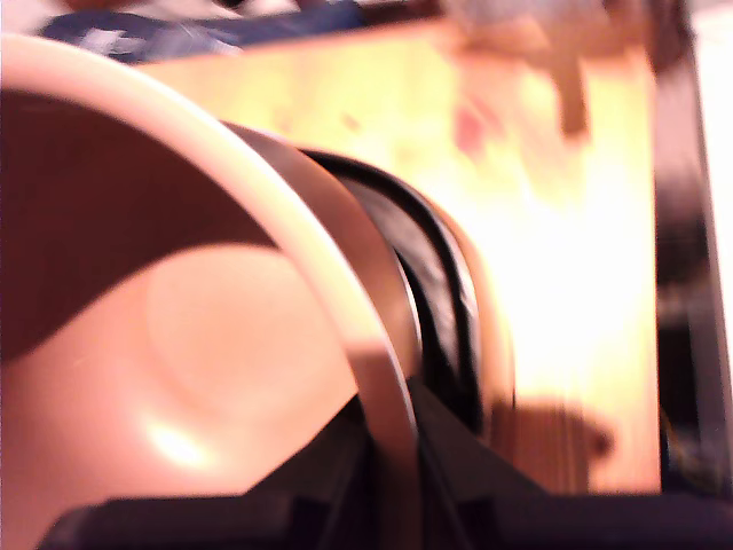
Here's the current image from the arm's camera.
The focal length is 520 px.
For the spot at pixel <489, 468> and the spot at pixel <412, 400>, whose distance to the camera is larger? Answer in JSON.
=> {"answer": "spot at pixel <412, 400>"}
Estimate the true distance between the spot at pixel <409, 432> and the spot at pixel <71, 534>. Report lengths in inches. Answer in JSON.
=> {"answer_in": 2.3}
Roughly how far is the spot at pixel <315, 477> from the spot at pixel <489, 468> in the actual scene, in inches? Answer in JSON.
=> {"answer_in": 1.1}
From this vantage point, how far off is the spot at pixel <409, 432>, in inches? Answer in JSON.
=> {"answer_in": 3.9}
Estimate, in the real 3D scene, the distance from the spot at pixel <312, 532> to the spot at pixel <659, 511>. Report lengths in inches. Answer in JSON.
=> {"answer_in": 1.6}
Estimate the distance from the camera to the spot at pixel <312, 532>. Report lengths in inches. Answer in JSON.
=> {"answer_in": 2.7}
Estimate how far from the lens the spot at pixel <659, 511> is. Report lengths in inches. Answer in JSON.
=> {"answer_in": 2.1}
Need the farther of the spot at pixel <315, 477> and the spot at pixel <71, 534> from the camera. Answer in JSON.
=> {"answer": "spot at pixel <315, 477>"}
